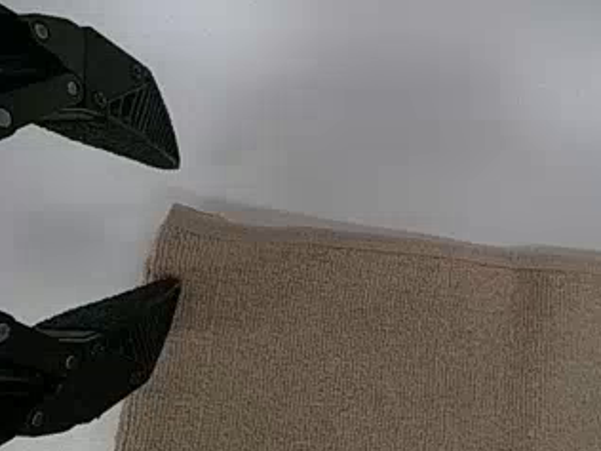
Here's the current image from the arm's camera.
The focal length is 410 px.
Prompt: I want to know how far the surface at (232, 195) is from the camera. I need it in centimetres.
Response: roughly 21.9 centimetres

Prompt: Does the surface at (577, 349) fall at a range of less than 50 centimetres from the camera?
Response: yes

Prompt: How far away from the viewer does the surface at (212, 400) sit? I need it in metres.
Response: roughly 0.199 metres

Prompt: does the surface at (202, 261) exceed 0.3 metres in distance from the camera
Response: no

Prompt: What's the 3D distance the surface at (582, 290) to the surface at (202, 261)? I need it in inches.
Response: roughly 7.9 inches

